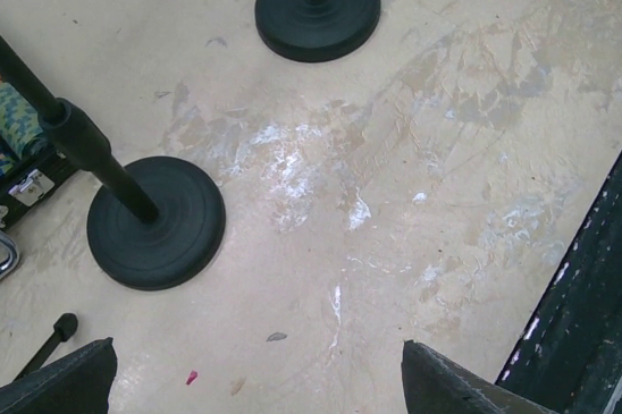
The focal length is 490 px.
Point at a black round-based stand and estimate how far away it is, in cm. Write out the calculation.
Pixel: (314, 26)
Edge pixels: (258, 27), (375, 27)
Span in pixels = 375 - 258 = 117 px
Actual span: about 9.9 cm
Depth = focal length * actual span / span in pixels = 490 * 9.9 / 117 = 41.5 cm
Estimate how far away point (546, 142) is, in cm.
36.8
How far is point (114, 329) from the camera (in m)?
0.366
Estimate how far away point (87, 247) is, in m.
0.389
